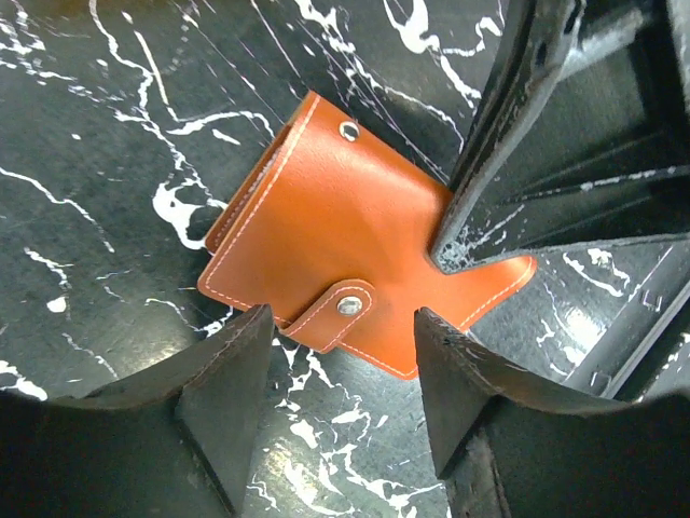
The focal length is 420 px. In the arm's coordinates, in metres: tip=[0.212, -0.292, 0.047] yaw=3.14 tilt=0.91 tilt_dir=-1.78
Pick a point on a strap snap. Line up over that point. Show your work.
Strap snap: at (347, 305)
Where the gripper would land: (340, 317)
Offset right in the image ≈ 0.002 m
Offset up in the image ≈ 0.004 m
Image right, in the arm's axes = (cos(yaw), sin(yaw)) = (cos(3.14), sin(3.14)) = (-1.000, 0.002)
Image up, in the arm's axes = (-sin(yaw), cos(yaw)) = (-0.002, -1.000)
Move = offset right * image right + offset up * image up = 0.002 * (-1.000, 0.002) + 0.004 * (-0.002, -1.000) = (-0.002, -0.004) m
Goal = tip + move = (0.212, -0.292) + (-0.002, -0.004) = (0.210, -0.296) m
Distance to move = sqrt((-0.002)^2 + (-0.004)^2) = 0.004 m
Lined up already (within 0.02 m)? 0.004 < 0.02, so yes
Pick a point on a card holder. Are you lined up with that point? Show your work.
Card holder: at (345, 231)
Where the gripper would land: (340, 317)
Offset right in the image ≈ -0.001 m
Offset up in the image ≈ 0.030 m
Image right, in the arm's axes = (cos(yaw), sin(yaw)) = (cos(3.14), sin(3.14)) = (-1.000, 0.002)
Image up, in the arm's axes = (-sin(yaw), cos(yaw)) = (-0.002, -1.000)
Move = offset right * image right + offset up * image up = -0.001 * (-1.000, 0.002) + 0.030 * (-0.002, -1.000) = (0.001, -0.030) m
Goal = tip + move = (0.212, -0.292) + (0.001, -0.030) = (0.213, -0.322) m
Distance to move = sqrt(0.001^2 + (-0.030)^2) = 0.030 m
Lined up (within 0.02 m)? 0.030 >= 0.02, so no
